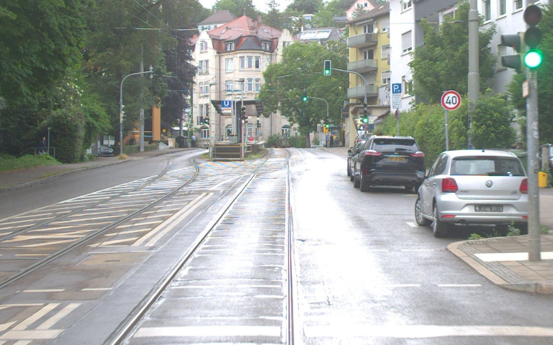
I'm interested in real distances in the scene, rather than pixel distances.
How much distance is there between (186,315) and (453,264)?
5.85m

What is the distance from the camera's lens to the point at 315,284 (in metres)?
14.7

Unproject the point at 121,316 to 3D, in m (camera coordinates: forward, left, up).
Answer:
(12.42, 1.56, -1.44)

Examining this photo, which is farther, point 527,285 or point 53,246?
point 53,246

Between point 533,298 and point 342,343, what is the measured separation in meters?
3.51

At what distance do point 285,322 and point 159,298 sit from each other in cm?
249

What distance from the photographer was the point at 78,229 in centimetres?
2413

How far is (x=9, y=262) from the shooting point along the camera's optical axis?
1801cm

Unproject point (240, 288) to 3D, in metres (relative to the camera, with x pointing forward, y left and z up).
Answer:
(14.13, 0.42, -1.33)

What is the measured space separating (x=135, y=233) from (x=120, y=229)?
43.2 inches

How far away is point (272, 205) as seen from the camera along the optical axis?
31.2 m

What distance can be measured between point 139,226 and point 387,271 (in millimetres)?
10335

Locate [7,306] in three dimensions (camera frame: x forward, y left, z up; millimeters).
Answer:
(13382, 2914, -1439)

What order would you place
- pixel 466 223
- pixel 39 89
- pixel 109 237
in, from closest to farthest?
1. pixel 466 223
2. pixel 109 237
3. pixel 39 89

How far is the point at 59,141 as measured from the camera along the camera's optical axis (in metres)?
71.7

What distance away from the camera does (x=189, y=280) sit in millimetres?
15150

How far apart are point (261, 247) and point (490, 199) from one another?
381 centimetres

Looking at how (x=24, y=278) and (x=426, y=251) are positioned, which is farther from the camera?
(x=426, y=251)

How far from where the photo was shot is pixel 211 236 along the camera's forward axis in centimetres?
2184

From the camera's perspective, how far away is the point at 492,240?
2104 centimetres

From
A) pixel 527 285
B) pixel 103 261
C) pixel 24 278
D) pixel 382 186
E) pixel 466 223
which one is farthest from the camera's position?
pixel 382 186

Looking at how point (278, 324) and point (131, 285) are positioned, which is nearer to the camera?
point (278, 324)

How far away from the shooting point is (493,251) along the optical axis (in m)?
18.1
